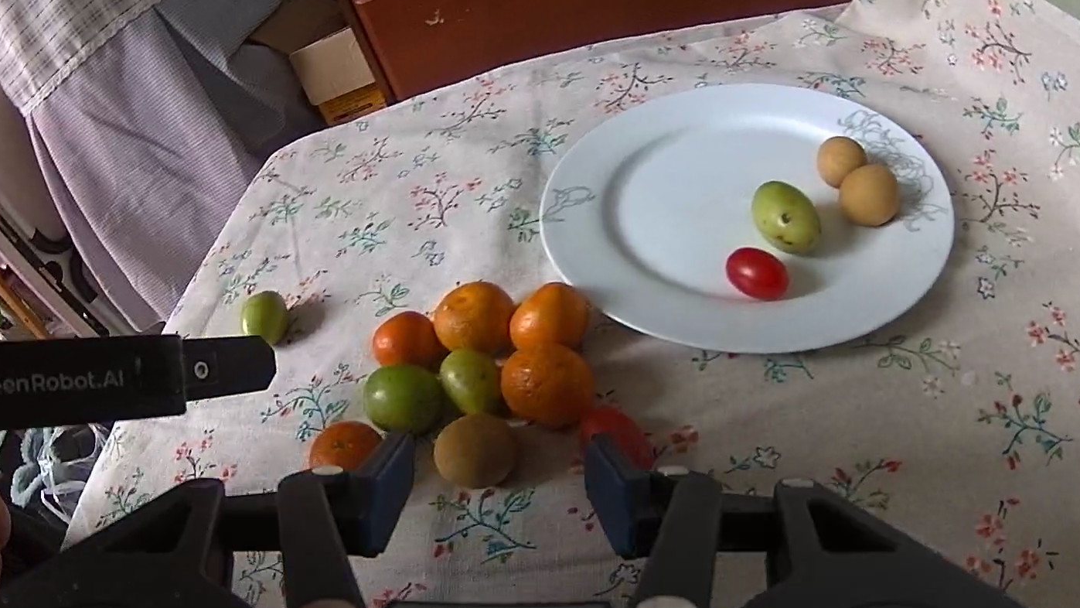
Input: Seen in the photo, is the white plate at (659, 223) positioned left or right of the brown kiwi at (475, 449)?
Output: right
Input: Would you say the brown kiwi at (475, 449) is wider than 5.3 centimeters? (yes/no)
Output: no
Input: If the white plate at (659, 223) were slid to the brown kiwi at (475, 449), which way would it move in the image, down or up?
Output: down
